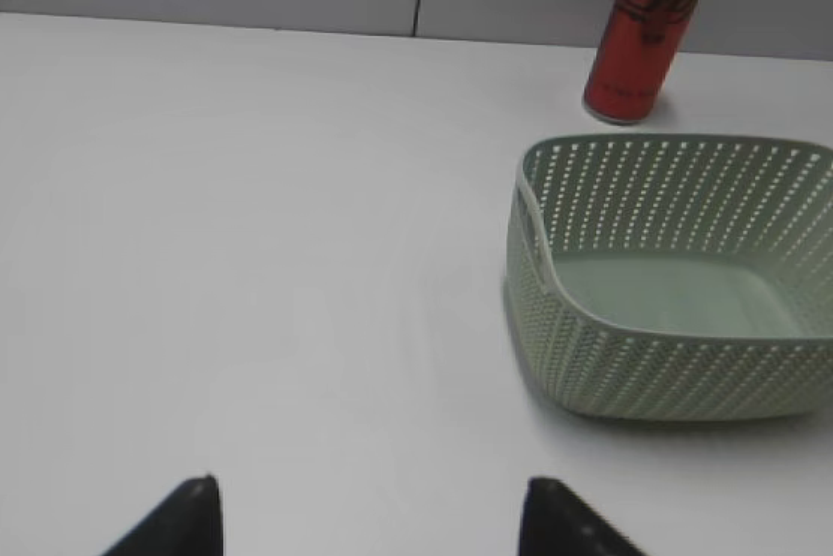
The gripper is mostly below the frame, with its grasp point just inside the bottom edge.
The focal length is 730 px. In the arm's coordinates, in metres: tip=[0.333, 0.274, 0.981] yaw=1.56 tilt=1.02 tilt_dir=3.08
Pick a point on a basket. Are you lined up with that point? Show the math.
Basket: pixel (668, 300)
Where the gripper would land, going straight down: below the picture
Gap right in the picture ≈ 0.209 m
Gap up in the picture ≈ 0.259 m
Picture right, in the arm's axes = (cos(yaw), sin(yaw)) = (cos(1.56), sin(1.56)) = (0.011, 1.000)
Picture up, in the arm's axes = (-sin(yaw), cos(yaw)) = (-1.000, 0.011)
Move = gap right × picture right + gap up × picture up = 0.209 × (0.011, 1.000) + 0.259 × (-1.000, 0.011) = (-0.257, 0.212) m
New position = tip + move = (0.333, 0.274) + (-0.257, 0.212) = (0.076, 0.486) m
Distance to move = √((-0.257)² + 0.212²) = 0.333 m
Lined up (within 0.02 m)? 0.333 ≥ 0.02, so no
